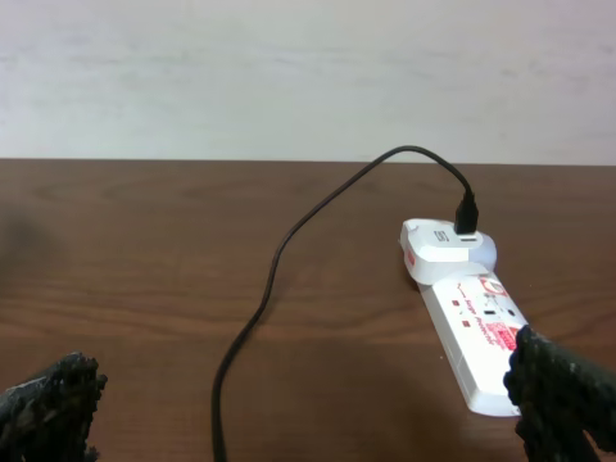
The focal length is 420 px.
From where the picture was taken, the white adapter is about 0.307 meters away.
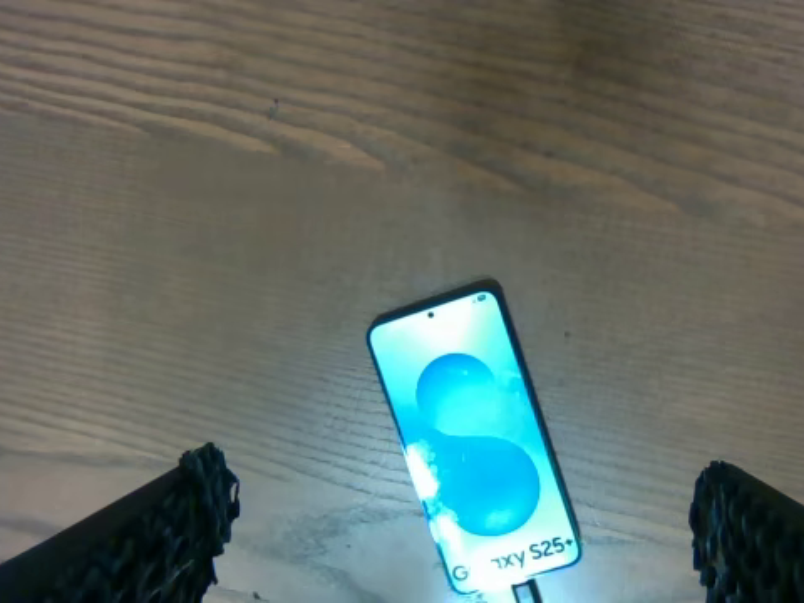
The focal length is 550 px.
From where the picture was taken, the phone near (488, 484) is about 0.292 meters away.
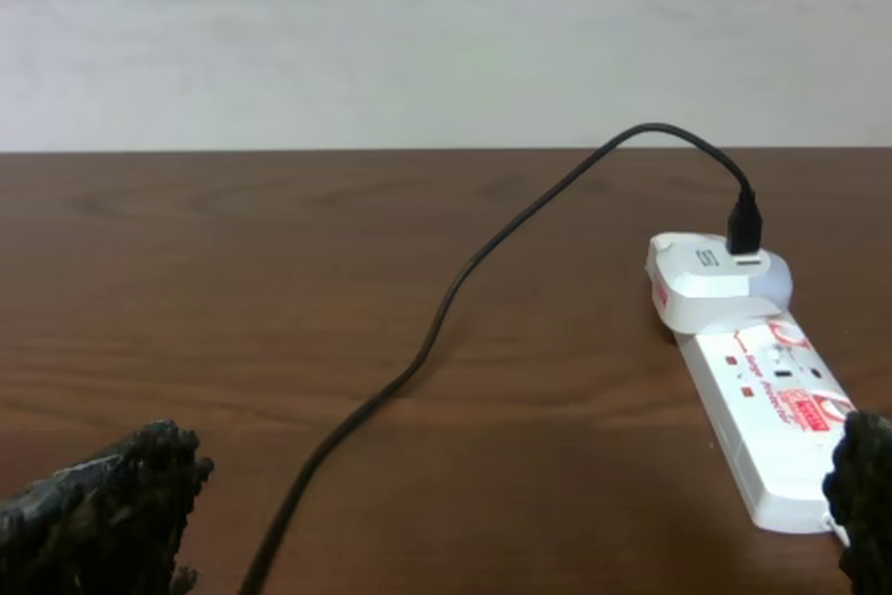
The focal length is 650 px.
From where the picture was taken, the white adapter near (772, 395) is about 0.301 meters away.
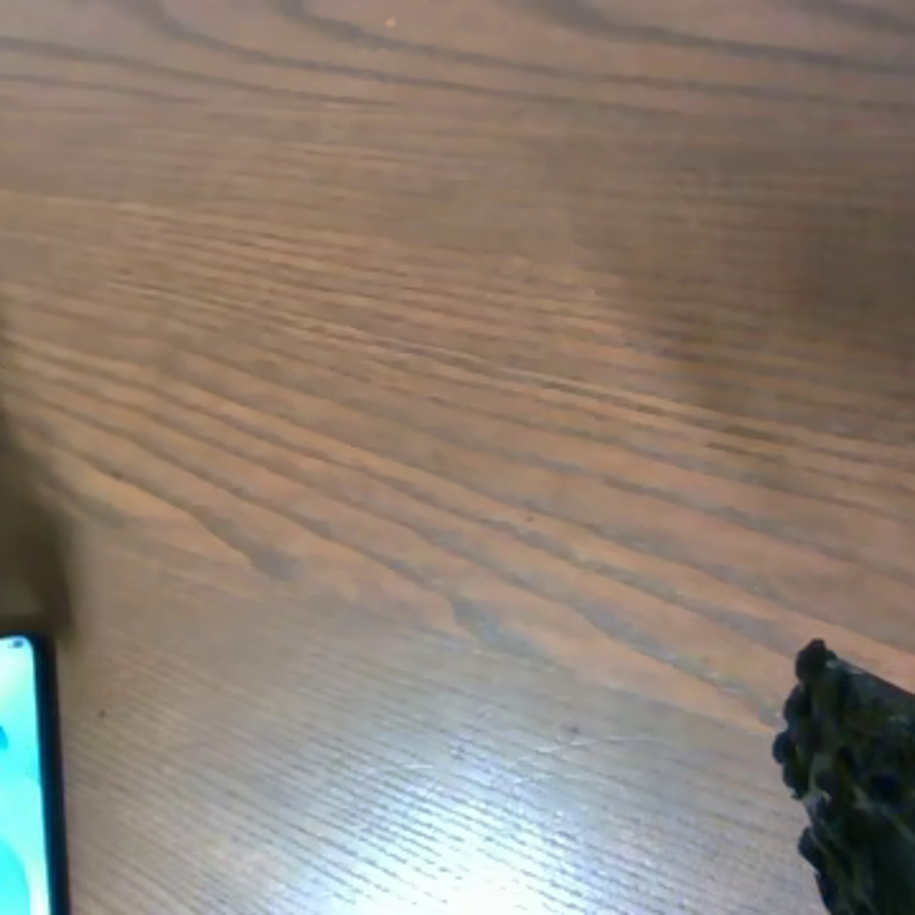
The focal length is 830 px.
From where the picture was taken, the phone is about 0.326 meters away.
